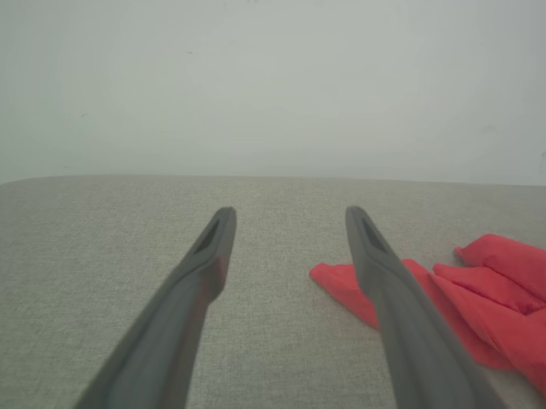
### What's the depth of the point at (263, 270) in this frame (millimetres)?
256 millimetres

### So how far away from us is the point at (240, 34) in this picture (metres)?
0.470 metres

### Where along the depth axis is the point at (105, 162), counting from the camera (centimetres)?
58.2 centimetres

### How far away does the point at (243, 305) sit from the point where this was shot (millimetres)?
224 millimetres

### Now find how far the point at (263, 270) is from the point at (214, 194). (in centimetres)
15.8 centimetres

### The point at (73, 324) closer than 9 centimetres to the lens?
no

